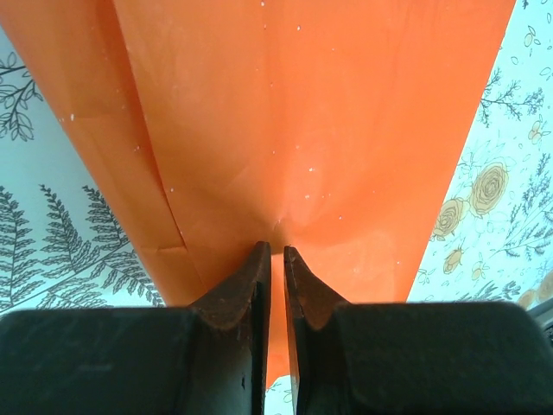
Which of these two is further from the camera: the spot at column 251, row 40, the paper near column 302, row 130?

paper near column 302, row 130

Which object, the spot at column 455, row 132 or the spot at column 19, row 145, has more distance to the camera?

spot at column 455, row 132

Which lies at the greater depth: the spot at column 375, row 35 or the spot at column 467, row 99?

spot at column 467, row 99

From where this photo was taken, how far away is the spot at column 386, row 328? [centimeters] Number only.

3.2

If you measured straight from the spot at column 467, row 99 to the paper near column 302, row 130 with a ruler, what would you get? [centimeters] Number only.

9.9

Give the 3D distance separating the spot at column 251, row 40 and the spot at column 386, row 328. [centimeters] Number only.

11.2

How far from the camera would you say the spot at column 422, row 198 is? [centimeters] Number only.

18.1

